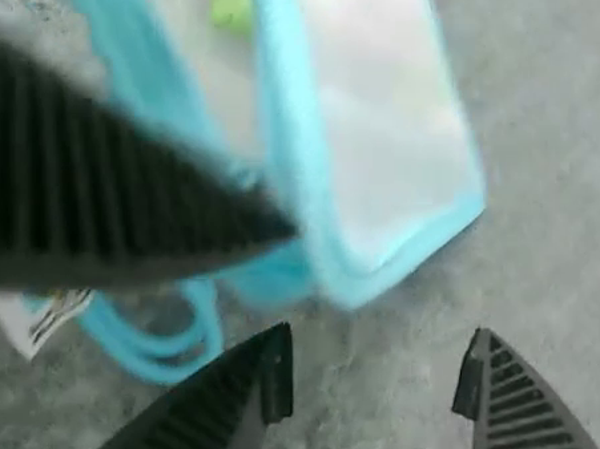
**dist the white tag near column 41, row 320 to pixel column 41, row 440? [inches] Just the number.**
1.5

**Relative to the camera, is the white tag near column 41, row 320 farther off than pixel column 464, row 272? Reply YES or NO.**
NO

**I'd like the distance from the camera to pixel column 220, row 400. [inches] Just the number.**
4.2

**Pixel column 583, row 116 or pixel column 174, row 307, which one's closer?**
pixel column 174, row 307

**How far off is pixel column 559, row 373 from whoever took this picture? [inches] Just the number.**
11.6

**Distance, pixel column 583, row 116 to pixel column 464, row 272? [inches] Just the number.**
5.6

